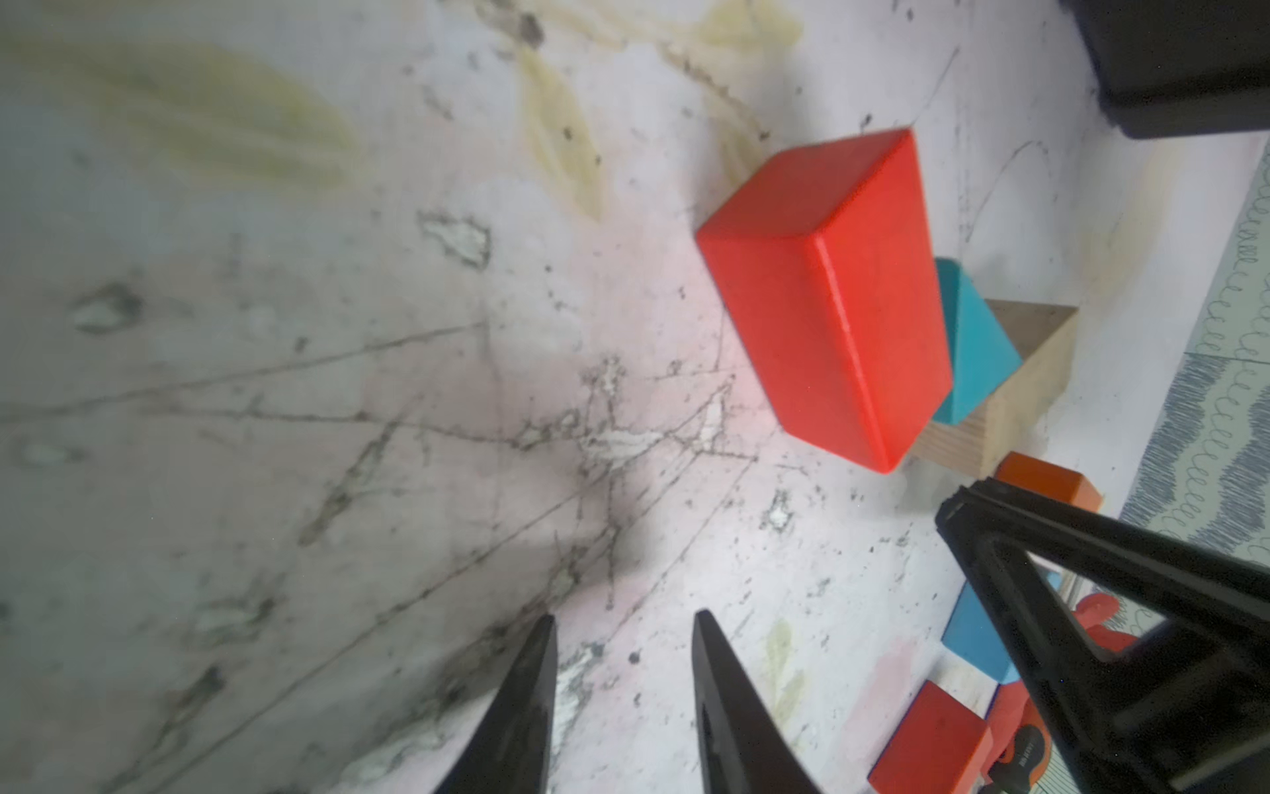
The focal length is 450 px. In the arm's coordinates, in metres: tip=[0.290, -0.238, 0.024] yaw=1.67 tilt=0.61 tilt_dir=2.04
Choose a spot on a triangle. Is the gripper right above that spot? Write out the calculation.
Triangle: pixel (981, 349)
Spot straight below the gripper: (603, 610)
Error right in the image ≈ 0.088 m
Error up in the image ≈ 0.054 m
Image right, in the arm's axes = (cos(yaw), sin(yaw)) = (cos(1.67), sin(1.67)) = (-0.099, 0.995)
Image up, in the arm's axes = (-sin(yaw), cos(yaw)) = (-0.995, -0.099)
Move = error right × image right + error up × image up = 0.088 × (-0.099, 0.995) + 0.054 × (-0.995, -0.099) = (-0.062, 0.082) m
Target = tip + move = (0.290, -0.238) + (-0.062, 0.082) = (0.228, -0.156) m
Distance to move = √((-0.062)² + 0.082²) = 0.103 m
Lined up (within 0.02 m)? 0.103 ≥ 0.02, so no
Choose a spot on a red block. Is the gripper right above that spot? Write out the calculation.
Red block: pixel (813, 246)
Spot straight below the gripper: (603, 610)
Error right in the image ≈ 0.022 m
Error up in the image ≈ 0.075 m
Image right, in the arm's axes = (cos(yaw), sin(yaw)) = (cos(1.67), sin(1.67)) = (-0.099, 0.995)
Image up, in the arm's axes = (-sin(yaw), cos(yaw)) = (-0.995, -0.099)
Move = error right × image right + error up × image up = 0.022 × (-0.099, 0.995) + 0.075 × (-0.995, -0.099) = (-0.077, 0.014) m
Target = tip + move = (0.290, -0.238) + (-0.077, 0.014) = (0.213, -0.224) m
Distance to move = √((-0.077)² + 0.014²) = 0.078 m
Lined up (within 0.02 m)? 0.078 ≥ 0.02, so no
